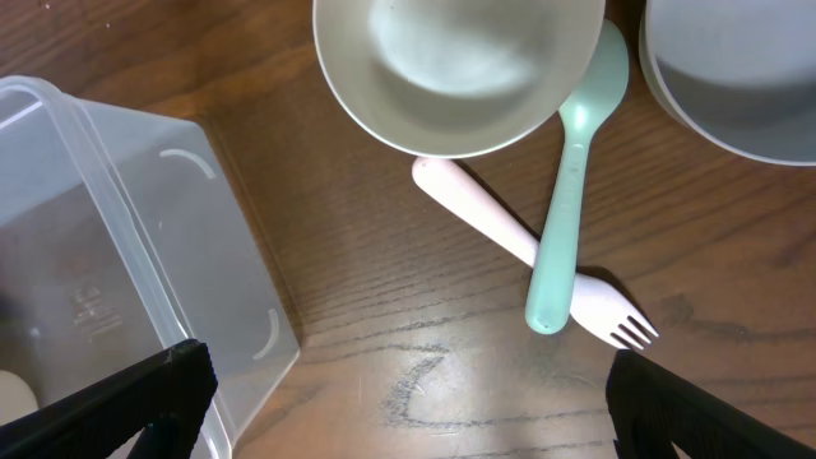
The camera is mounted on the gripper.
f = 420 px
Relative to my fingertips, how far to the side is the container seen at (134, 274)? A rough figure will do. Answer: I'd say 4 in left.
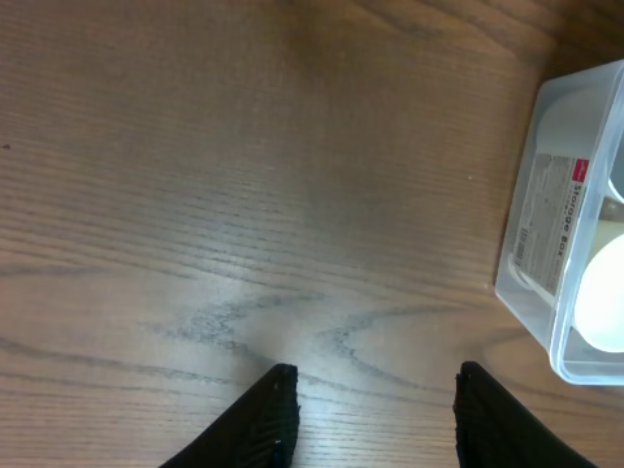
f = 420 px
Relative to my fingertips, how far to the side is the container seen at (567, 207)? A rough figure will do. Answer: I'd say 4 in right.
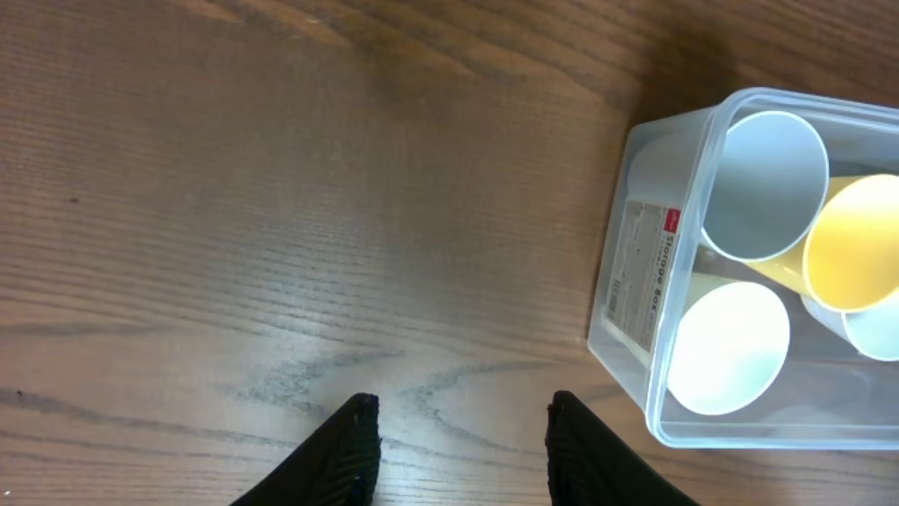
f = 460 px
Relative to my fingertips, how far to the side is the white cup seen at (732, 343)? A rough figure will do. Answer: I'd say 6 in right.
